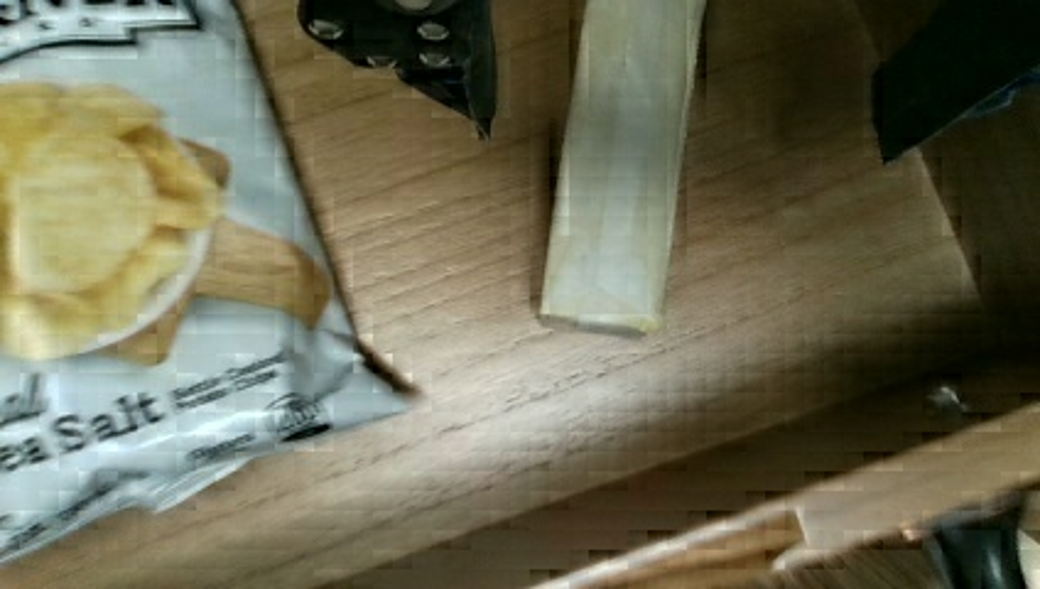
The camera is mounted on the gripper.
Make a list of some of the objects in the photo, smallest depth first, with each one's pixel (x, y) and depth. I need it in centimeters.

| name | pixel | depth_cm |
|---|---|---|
| potato chip bag | [172, 317] | 18.2 |
| pale rectangular block | [621, 165] | 19.2 |

